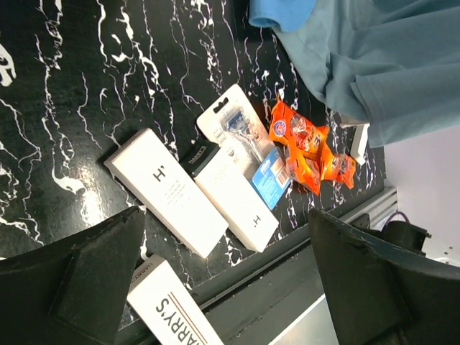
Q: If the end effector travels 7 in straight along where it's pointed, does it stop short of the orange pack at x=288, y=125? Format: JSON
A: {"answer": true}
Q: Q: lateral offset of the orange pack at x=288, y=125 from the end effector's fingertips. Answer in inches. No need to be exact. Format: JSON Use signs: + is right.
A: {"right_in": 4}
